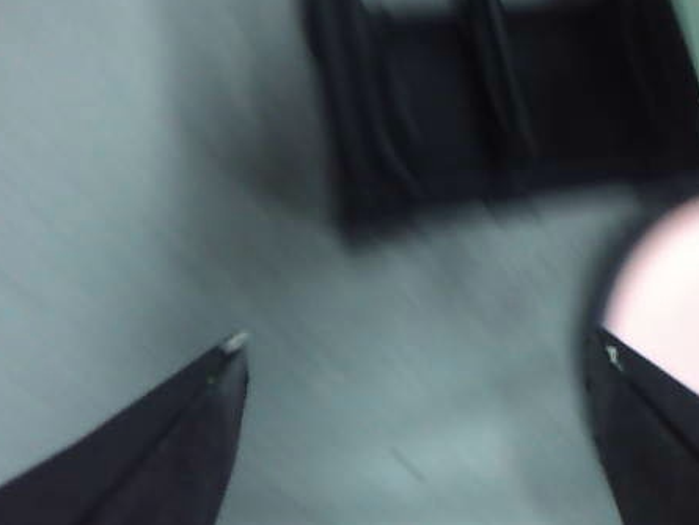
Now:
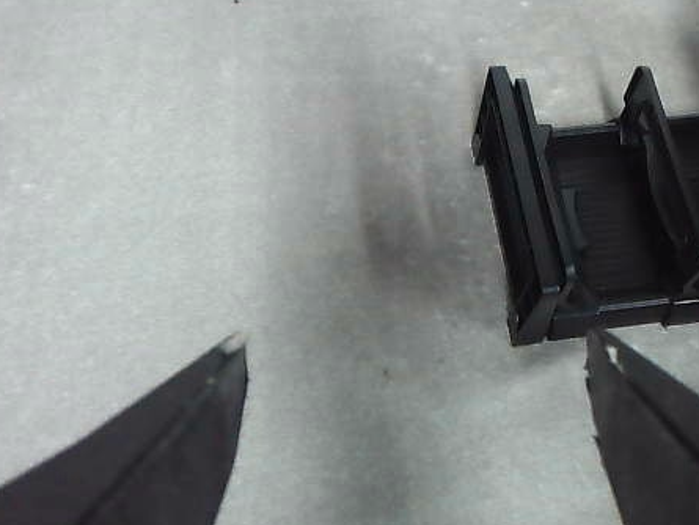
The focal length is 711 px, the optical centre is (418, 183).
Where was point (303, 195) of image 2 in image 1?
[94, 77]
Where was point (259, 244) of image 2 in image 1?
[40, 133]
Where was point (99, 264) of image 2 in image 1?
out of view
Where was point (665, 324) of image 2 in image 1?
[491, 210]
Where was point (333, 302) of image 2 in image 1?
[130, 197]
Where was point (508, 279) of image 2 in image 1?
[330, 167]
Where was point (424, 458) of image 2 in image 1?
hidden
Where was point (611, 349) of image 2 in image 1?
on the gripper
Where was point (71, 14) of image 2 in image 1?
out of view
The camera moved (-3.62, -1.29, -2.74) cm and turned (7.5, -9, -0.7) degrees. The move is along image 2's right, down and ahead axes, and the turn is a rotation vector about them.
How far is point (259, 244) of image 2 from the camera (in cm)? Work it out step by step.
In image 1: (40, 133)
Lens distortion: small
Corrected for the turn = (40, 133) rotated by (-7.5, 9, 0.7) degrees = (174, 223)
Disparity in x = 174 - 259 = -85 px
Pixels from centre = 174 - 418 = -244 px
Depth = (focal length · move right - pixels from centre · move ahead) / disparity = (711 · (-3.62) - (-244) · (-2.74)) / (-85) = (-2573.82 - 668.56) / (-85) = -3242.38 / (-85) = 38.1 cm
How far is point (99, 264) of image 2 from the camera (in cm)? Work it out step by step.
In image 1: out of view, so can't triangulate
Estimated depth ≈ 38.1 cm
